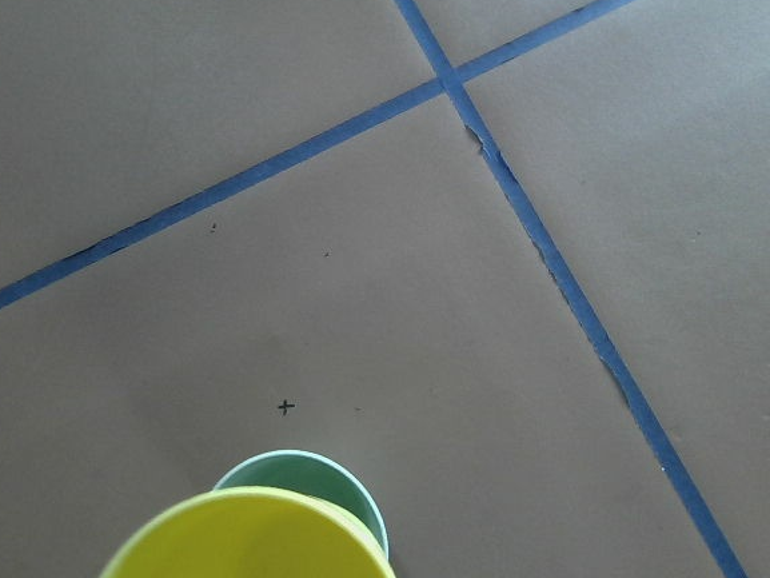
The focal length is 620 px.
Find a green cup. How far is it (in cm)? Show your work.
Position in the image: (306, 473)
Edges: (242, 462), (380, 515)
Span in pixels = sqrt((380 - 242)**2 + (515 - 462)**2) = 148 px
True span ~ 7.4 cm
Depth = focal length * true span / span in pixels = 620 * 7.4 / 148 = 31.0 cm
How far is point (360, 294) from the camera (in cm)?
33.5
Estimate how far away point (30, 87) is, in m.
0.357
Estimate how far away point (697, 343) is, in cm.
32.8
